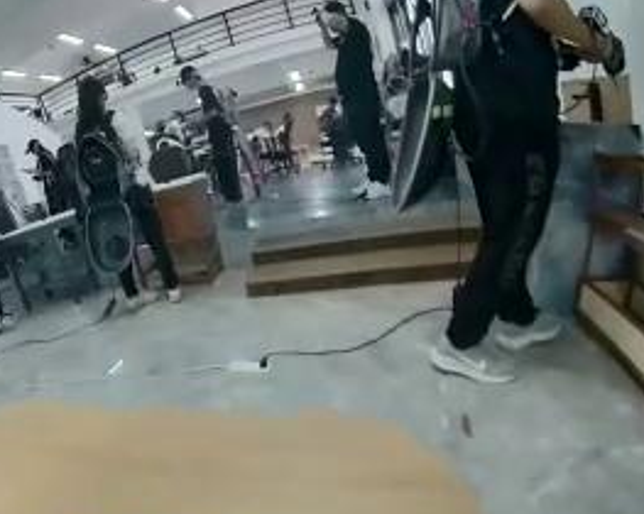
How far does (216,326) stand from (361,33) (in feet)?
8.14

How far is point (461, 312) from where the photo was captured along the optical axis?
146.8 centimetres

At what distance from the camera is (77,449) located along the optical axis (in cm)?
44.8

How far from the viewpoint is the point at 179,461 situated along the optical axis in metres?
0.44

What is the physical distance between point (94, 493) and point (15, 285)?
3405 mm

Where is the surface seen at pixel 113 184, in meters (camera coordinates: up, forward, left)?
(0.479, 1.968, 1.166)

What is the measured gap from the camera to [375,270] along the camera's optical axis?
7.224 feet

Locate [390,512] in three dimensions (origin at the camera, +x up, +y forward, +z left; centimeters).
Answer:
(-27.0, 37.4, -9.7)

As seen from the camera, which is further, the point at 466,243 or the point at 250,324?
the point at 466,243

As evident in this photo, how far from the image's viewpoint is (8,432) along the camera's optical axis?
47.3cm

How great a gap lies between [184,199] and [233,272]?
653 mm

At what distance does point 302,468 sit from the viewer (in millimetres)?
439

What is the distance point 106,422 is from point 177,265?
2.16 meters

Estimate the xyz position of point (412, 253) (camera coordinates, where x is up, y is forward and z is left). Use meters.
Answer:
(0.027, 2.376, -0.533)

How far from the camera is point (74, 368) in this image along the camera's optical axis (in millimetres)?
1558

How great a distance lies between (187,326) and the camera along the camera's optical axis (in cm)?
192.3

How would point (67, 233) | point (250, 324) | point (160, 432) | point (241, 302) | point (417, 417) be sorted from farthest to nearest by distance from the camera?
point (67, 233)
point (241, 302)
point (250, 324)
point (417, 417)
point (160, 432)

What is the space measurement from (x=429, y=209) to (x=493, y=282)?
143.2cm

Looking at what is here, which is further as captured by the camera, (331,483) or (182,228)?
(182,228)

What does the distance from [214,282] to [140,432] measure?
2.10 metres

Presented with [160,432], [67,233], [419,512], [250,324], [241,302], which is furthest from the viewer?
[67,233]

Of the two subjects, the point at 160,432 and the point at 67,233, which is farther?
the point at 67,233

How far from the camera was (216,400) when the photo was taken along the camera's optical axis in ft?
4.18
